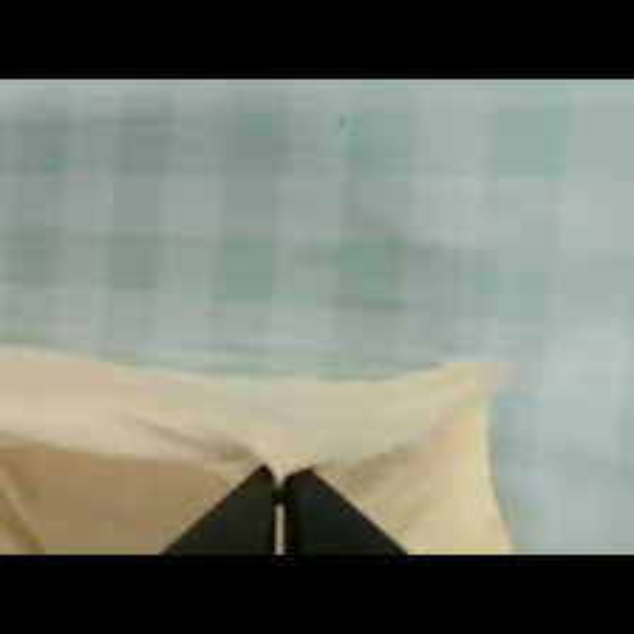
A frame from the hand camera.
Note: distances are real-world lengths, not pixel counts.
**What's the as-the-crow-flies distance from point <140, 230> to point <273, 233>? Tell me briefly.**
That's roughly 9.3 centimeters.

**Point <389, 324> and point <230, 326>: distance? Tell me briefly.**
The distance is about 9.8 centimeters.

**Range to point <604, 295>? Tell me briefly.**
33.9 centimeters, roughly.

